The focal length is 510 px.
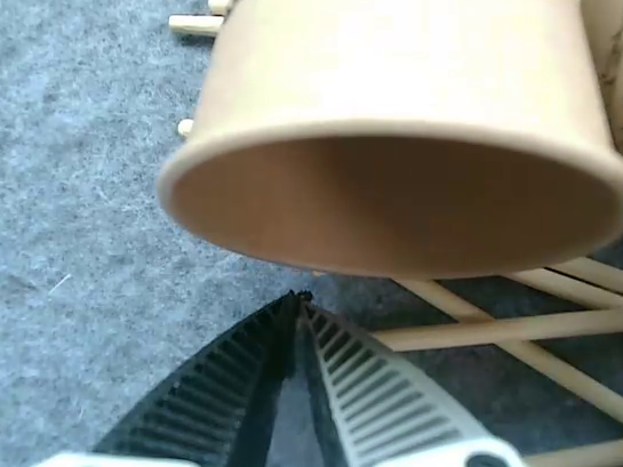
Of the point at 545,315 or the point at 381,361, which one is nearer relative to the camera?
the point at 381,361

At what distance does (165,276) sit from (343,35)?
9.2 cm

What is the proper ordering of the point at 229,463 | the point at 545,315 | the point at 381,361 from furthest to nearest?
the point at 545,315 > the point at 381,361 > the point at 229,463

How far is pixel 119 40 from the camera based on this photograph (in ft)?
0.469

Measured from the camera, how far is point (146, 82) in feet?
0.464

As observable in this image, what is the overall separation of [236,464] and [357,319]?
0.056 metres

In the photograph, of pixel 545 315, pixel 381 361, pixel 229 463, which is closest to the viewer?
pixel 229 463

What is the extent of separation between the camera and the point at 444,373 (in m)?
0.127

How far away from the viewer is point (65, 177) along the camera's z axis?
0.461ft

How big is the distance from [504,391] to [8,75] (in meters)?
0.156

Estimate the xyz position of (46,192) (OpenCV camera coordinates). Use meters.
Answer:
(-0.071, -0.011, 0.141)

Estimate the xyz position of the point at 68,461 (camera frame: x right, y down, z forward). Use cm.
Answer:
(-3.5, 3.2, 7.4)

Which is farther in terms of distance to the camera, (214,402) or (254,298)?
(254,298)

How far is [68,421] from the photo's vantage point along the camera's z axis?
0.134m

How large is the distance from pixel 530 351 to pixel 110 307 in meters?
0.106

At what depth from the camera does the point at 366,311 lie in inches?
5.13

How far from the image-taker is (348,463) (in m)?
0.078

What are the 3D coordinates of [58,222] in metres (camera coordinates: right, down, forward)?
(-0.068, -0.003, 0.140)

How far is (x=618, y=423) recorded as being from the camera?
12.2cm

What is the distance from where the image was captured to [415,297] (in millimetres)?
129

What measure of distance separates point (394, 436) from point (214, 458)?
0.092 ft

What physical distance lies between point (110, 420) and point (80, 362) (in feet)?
0.055
